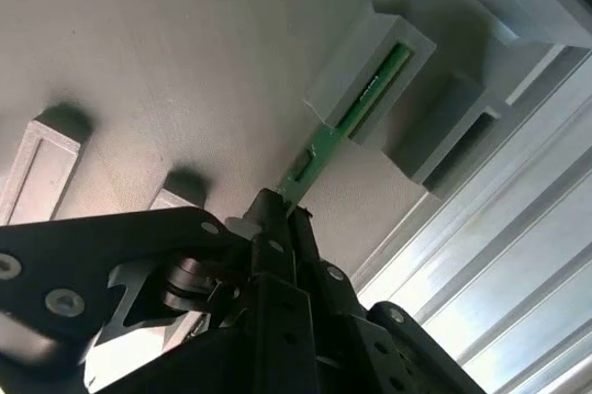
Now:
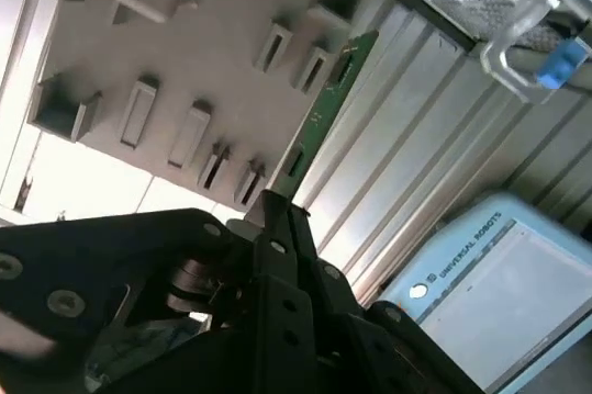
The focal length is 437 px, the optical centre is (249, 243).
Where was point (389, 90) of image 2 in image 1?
[580, 174]
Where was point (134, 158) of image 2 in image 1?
hidden
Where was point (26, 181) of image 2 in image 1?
out of view
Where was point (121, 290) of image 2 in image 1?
on the gripper
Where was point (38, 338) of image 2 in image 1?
on the gripper
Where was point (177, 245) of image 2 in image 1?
on the gripper
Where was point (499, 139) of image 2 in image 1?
out of view
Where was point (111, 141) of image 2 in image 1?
out of view
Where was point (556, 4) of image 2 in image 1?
out of view
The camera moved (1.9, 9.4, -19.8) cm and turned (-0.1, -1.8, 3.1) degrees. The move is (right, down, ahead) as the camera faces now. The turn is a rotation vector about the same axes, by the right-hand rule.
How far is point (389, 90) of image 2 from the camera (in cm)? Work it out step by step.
Match in image 1: (580, 174)
Lens distortion: small
Without the rotation = (580, 174) rotated by (0.1, 1.8, -3.1) degrees = (598, 153)
Shift in x = 598 - 389 = 209 px
Pixels from centre = 598 - 249 = 349 px
Depth = (focal length × move right - pixels from centre × move ahead) / shift = (437 × 1.9 - 349 × (-19.8)) / 209 = (830.3 - (-6910.2)) / 209 = 7740.5 / 209 = 37.0 cm
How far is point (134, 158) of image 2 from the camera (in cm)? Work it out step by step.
Match in image 1: hidden, so can't triangulate
Depth by eye ≈ 38.6 cm
